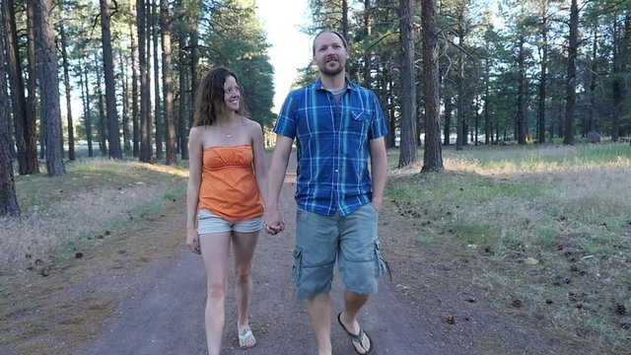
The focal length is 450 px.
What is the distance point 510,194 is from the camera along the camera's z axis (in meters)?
9.08

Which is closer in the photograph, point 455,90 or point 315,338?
point 315,338

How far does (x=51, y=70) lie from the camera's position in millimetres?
14109

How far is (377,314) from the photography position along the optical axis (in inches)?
165

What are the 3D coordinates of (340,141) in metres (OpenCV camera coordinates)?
(0.17, -0.24, 2.98)

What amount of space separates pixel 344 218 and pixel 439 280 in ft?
8.25

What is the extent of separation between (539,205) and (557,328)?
180 inches

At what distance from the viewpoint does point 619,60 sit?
104 feet

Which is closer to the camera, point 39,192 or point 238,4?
point 39,192

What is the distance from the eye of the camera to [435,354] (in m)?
3.39

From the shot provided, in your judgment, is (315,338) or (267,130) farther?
(267,130)

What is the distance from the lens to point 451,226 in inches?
286

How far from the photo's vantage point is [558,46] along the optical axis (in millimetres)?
28406

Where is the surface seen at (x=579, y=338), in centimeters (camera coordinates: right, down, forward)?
(209, 128, 354)

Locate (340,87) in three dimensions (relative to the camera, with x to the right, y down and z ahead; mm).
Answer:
(172, -618, 3059)

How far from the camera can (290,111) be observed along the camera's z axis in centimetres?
302

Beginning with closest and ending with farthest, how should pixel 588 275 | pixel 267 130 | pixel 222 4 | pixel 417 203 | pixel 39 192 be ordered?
1. pixel 588 275
2. pixel 417 203
3. pixel 39 192
4. pixel 222 4
5. pixel 267 130

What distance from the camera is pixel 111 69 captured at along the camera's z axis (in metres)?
19.9

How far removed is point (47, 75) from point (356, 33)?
46.6 ft

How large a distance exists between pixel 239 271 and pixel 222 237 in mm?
469

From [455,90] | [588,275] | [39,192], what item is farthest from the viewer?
[455,90]

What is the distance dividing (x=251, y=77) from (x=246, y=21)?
1250cm

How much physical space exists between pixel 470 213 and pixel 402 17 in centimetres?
838
